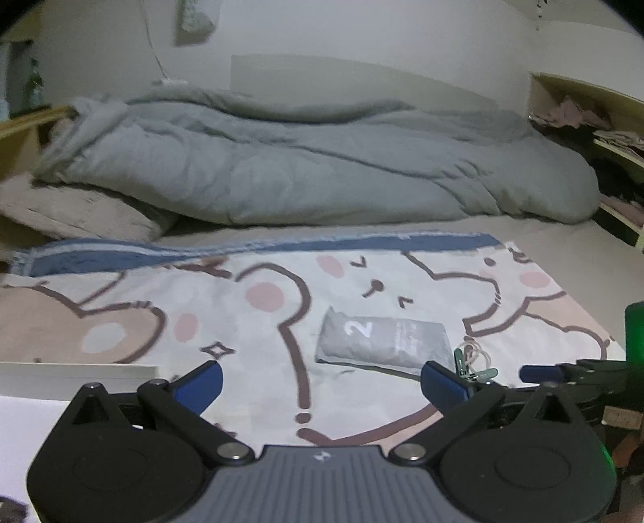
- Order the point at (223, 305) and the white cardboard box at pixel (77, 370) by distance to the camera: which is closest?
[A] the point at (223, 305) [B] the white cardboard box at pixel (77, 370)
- [B] the white cardboard box at pixel (77, 370)
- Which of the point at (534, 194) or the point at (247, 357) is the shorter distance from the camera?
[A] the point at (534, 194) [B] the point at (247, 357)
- [B] the point at (247, 357)
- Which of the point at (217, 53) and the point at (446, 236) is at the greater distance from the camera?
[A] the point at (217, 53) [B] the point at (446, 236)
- [A] the point at (217, 53)
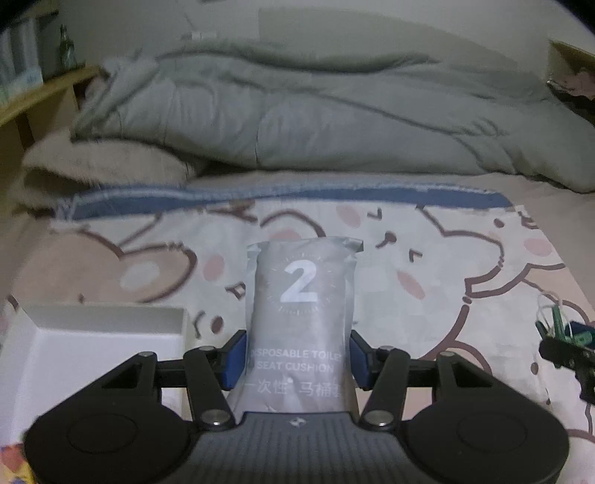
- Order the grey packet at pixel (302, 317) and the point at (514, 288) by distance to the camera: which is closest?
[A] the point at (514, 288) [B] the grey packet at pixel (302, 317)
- [B] the grey packet at pixel (302, 317)
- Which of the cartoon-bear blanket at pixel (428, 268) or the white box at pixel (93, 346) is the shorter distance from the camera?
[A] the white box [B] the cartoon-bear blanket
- [A] the white box
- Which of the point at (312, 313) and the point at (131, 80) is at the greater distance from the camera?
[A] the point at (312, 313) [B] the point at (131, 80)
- [B] the point at (131, 80)
